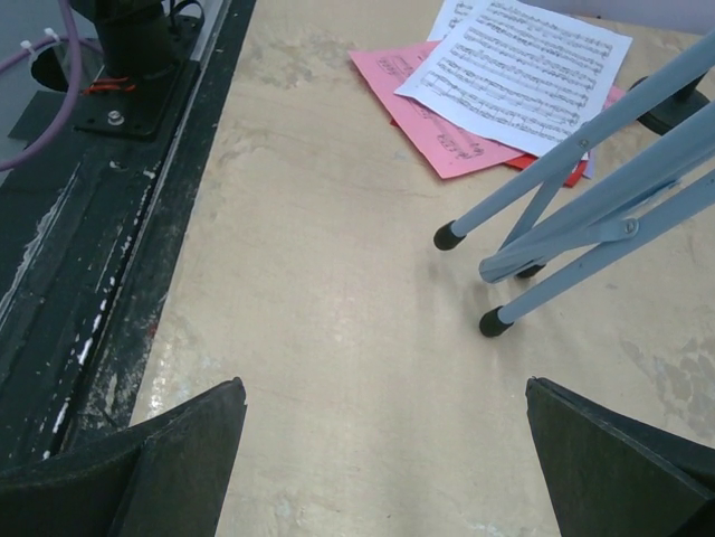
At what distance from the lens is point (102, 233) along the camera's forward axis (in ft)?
1.308

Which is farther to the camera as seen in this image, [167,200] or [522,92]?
[522,92]

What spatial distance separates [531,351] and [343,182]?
225 mm

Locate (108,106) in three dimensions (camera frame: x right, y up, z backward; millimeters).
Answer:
(-230, 150, -467)

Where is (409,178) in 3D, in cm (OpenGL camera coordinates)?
(5.1, 8.6, -46.7)

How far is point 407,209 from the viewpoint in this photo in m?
0.444

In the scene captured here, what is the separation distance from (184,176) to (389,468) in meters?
0.305

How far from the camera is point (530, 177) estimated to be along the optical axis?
29.9 centimetres

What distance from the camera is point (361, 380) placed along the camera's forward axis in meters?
0.349

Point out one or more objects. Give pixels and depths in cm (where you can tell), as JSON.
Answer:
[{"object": "legs", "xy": [603, 190]}, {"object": "black base rail", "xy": [56, 280], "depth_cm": 37.1}]

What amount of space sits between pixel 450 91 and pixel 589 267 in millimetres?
336

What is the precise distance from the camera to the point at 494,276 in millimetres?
359

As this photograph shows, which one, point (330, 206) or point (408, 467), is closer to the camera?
point (408, 467)

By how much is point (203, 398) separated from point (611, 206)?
236 mm

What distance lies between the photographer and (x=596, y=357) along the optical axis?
37.4cm

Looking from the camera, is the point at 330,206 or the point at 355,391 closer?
the point at 355,391

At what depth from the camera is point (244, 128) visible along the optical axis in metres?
0.487

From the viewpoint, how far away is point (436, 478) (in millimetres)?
314
